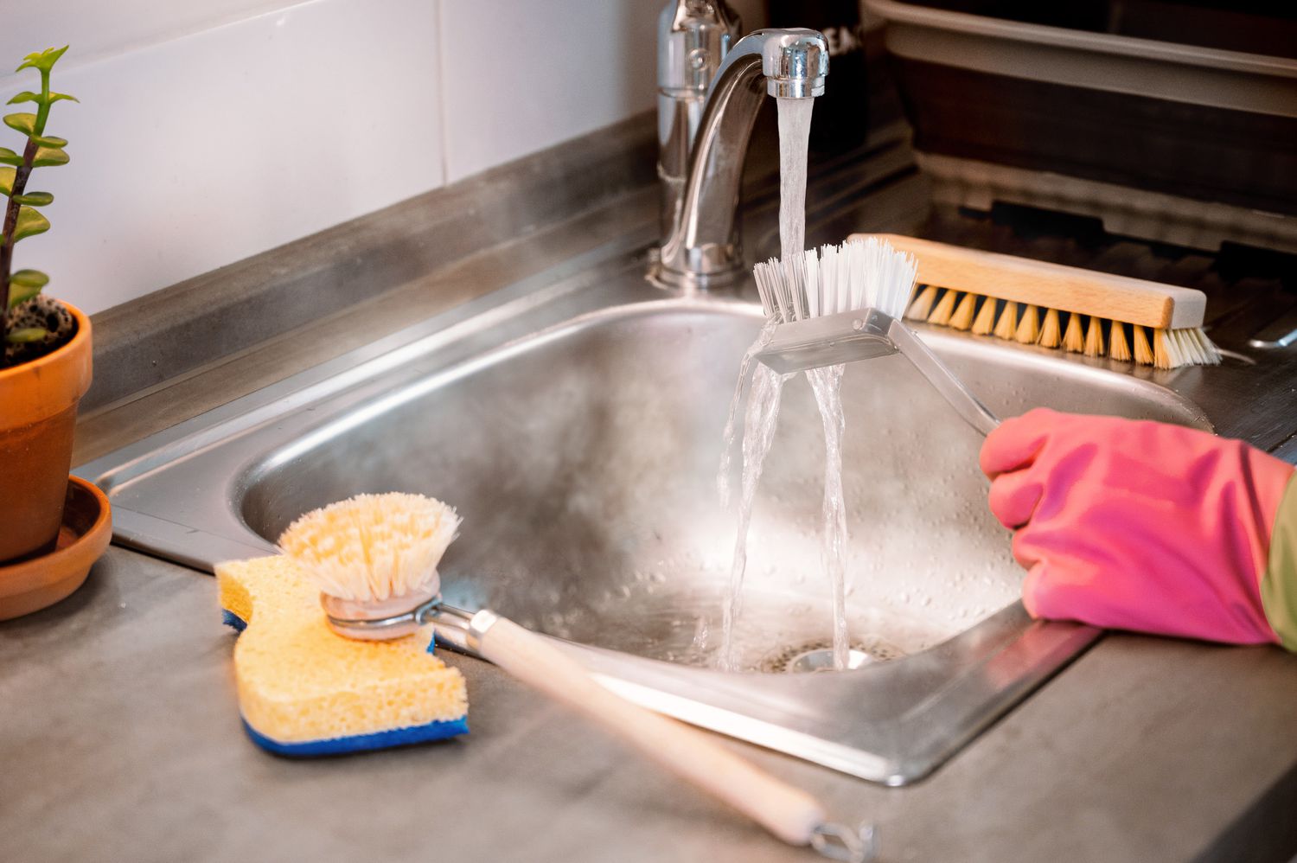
Question: How far does the camera sit from the yellow sponge at column 329, row 670?
[1] 0.868 m [2] 1.891 m [3] 0.398 m [4] 4.120 m
Answer: [1] 0.868 m

Question: How far into the scene is the dish brush lying on counter at column 399, row 691, counting from the camera?
[1] 0.863 m [2] 0.616 m
Answer: [1] 0.863 m

Question: Guess how far the spot at column 171, row 201 is from the lens.
[1] 0.496 m [2] 0.751 m [3] 1.135 m
Answer: [3] 1.135 m

Question: what depth is the stainless steel sink at column 646, row 514 at
[1] 1.940 m [2] 1.277 m
Answer: [2] 1.277 m

